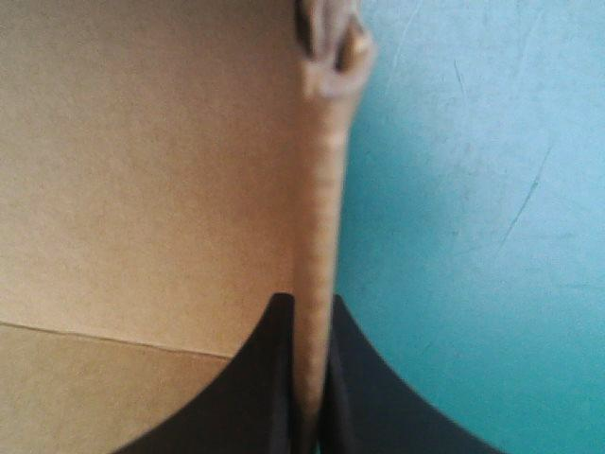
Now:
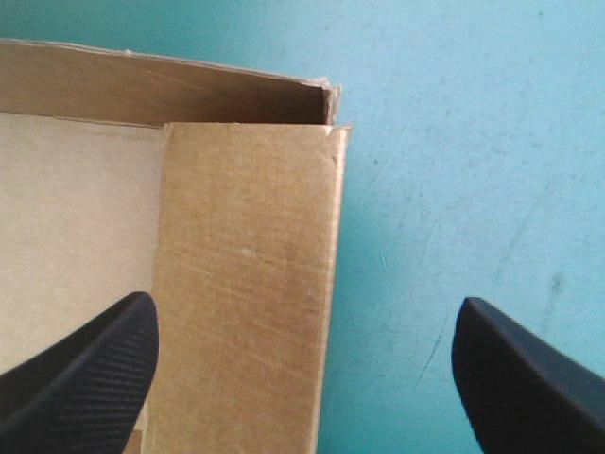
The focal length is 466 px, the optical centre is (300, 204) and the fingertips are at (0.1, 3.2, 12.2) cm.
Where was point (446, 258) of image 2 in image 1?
[554, 63]
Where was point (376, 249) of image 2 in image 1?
[449, 57]
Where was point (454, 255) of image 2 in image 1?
[565, 59]
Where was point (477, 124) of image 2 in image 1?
out of view
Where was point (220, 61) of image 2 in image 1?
out of view
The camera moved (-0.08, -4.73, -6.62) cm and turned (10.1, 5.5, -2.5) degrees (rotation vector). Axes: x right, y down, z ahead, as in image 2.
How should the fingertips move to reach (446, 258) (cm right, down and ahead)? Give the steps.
Match in image 1: (554, 63)
Lens distortion: small
With the camera's turn undone = (554, 63) rotated by (-10.1, -5.5, 2.5) degrees = (495, 163)
Parallax in y = 163 - 258 = -95 px
Pixels from centre = 163 - 204 = -41 px
Depth = (focal length × move down - pixels from centre × move ahead) / parallax = (466 × (-4.73) - (-41) × (-6.62)) / (-95) = (-2204.18 - 271.42) / (-95) = -2475.6 / (-95) = 26.1 cm
Right of the camera = (x - centre x) × depth / focal length = (446 - 300) × 26.1 / 466 = 8.2 cm
Down from the camera = (y - centre y) × depth / focal length = (258 - 204) × 26.1 / 466 = 3.0 cm
From the fingertips = (right, down, depth) - fingertips = (8.2, 3.0, 26.1) - (0.1, 3.2, 12.2) = (8.1, -0.2, 13.9) cm
Between the fingers? no
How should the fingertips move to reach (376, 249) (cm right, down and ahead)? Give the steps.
Match in image 1: (449, 57)
Lens distortion: small
With the camera's turn undone = (449, 57) rotated by (-10.1, -5.5, 2.5) degrees = (401, 151)
Parallax in y = 151 - 249 = -98 px
Pixels from centre = 151 - 204 = -53 px
Depth = (focal length × move down - pixels from centre × move ahead) / parallax = (466 × (-4.73) - (-53) × (-6.62)) / (-98) = (-2204.18 - 350.86) / (-98) = -2555.04 / (-98) = 26.1 cm
Right of the camera = (x - centre x) × depth / focal length = (376 - 300) × 26.1 / 466 = 4.3 cm
Down from the camera = (y - centre y) × depth / focal length = (249 - 204) × 26.1 / 466 = 2.5 cm
From the fingertips = (right, down, depth) - fingertips = (4.3, 2.5, 26.1) - (0.1, 3.2, 12.2) = (4.2, -0.7, 13.9) cm
Between the fingers? no
